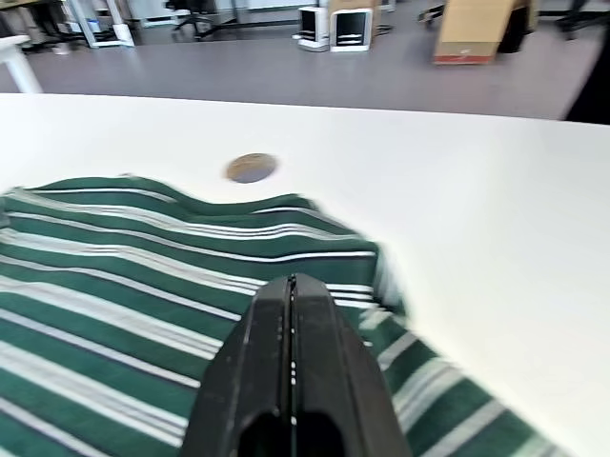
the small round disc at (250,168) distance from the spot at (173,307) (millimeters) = 156
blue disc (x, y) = Not in the image.
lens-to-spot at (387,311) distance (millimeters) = 155
